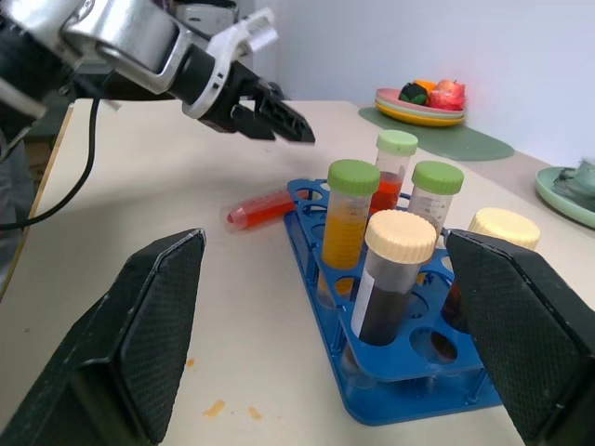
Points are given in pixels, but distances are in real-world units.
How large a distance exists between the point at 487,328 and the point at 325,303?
0.660 feet

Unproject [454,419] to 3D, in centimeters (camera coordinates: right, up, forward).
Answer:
(9.6, -11.9, 22.1)

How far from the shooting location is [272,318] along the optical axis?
0.28 metres

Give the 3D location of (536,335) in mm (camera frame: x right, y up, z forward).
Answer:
(43, -20, 66)

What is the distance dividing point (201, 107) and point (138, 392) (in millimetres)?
291

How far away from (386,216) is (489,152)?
582 mm

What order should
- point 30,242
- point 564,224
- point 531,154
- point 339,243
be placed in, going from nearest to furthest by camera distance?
point 339,243 < point 30,242 < point 564,224 < point 531,154

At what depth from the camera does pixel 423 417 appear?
218 mm

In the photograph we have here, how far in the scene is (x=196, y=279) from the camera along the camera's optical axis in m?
0.09

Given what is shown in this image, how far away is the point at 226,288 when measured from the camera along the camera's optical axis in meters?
0.30

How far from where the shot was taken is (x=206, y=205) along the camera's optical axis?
0.41 metres

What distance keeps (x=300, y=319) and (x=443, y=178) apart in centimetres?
14.4

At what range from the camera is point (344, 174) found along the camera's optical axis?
240 millimetres

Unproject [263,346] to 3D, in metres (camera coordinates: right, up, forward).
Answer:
(-0.022, -0.085, 0.253)

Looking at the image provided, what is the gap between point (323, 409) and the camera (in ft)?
0.71

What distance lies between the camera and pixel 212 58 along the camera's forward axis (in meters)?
0.31

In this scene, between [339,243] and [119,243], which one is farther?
[119,243]

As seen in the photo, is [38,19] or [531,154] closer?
[38,19]

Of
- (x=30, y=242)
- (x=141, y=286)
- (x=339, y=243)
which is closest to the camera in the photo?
(x=141, y=286)

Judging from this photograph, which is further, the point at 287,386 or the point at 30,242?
the point at 30,242

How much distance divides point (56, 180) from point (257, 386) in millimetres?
356

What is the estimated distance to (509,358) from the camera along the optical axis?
0.07 metres

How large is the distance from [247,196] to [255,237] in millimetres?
83
